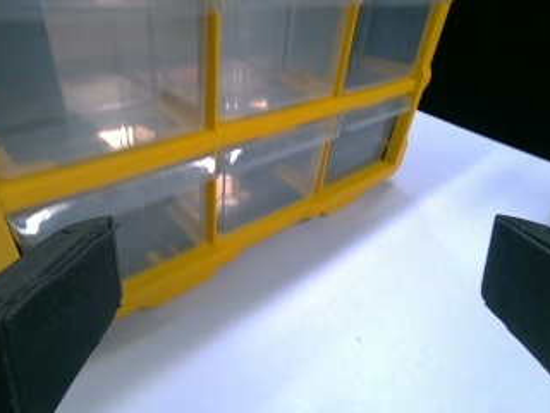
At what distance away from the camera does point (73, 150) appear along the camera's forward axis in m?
0.177

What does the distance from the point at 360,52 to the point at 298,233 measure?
162 millimetres

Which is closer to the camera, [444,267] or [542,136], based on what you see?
[444,267]

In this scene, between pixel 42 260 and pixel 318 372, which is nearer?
pixel 42 260

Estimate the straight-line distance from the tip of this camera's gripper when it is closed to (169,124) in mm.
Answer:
127

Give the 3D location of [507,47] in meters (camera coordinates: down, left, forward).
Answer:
(-0.397, -0.580, 0.945)

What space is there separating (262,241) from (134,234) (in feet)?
0.415

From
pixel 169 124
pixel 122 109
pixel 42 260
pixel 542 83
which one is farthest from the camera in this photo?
pixel 542 83

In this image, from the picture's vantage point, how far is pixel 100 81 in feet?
0.561

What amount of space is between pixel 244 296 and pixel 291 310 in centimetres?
3.6

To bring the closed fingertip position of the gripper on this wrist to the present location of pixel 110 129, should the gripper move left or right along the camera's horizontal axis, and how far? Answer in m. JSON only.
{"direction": "left", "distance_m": 0.089}

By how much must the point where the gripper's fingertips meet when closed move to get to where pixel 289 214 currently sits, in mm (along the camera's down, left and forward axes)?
(-1, -7, 216)

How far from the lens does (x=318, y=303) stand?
0.284 meters

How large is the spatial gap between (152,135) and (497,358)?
273 mm

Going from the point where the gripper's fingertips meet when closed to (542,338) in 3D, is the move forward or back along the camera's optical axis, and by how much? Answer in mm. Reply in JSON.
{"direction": "back", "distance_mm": 36}

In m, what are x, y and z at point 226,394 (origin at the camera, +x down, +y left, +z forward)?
(0.112, 0.029, 0.220)

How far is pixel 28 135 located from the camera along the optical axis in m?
0.160

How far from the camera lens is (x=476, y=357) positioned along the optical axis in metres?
0.263

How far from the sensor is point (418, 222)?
384mm

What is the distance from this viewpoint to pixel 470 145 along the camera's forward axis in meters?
0.558

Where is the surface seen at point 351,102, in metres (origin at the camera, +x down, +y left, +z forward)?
(-0.087, -0.064, 0.316)

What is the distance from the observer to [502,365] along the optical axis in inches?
10.24

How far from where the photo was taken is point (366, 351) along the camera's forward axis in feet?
0.838

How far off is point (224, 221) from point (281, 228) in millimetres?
65

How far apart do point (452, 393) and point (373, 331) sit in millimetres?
60

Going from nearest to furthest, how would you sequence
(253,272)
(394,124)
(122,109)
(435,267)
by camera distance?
(122,109)
(253,272)
(435,267)
(394,124)

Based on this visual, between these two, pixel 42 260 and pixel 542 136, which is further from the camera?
pixel 542 136
